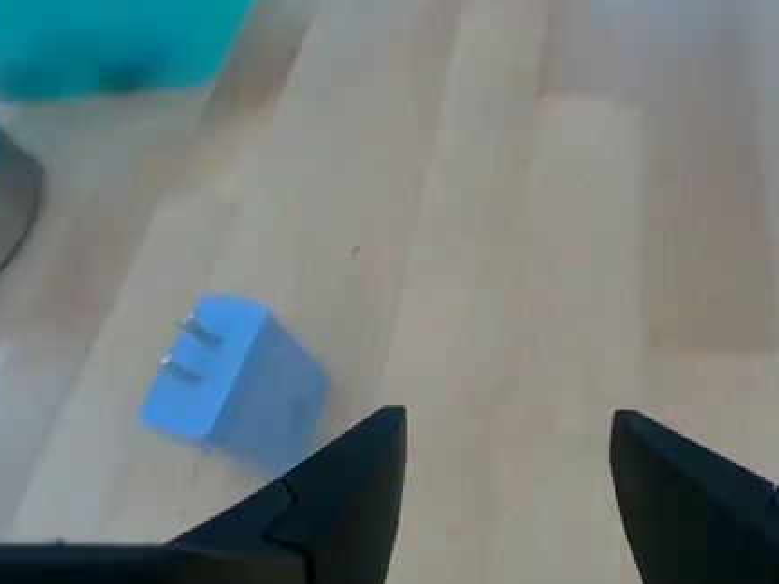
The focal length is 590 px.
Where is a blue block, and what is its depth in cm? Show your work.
Position in the image: (239, 389)
Edge pixels: (216, 449), (269, 310)
Apparent size = √((269 - 216)² + (449 - 310)²) = 149 px
Real size ≈ 4.4 cm
Depth = focal length × real size / apparent size = 590 × 4.4 / 149 = 17.4 cm
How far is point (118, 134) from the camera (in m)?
0.33
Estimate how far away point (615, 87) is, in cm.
26.9
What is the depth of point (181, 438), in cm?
17.4
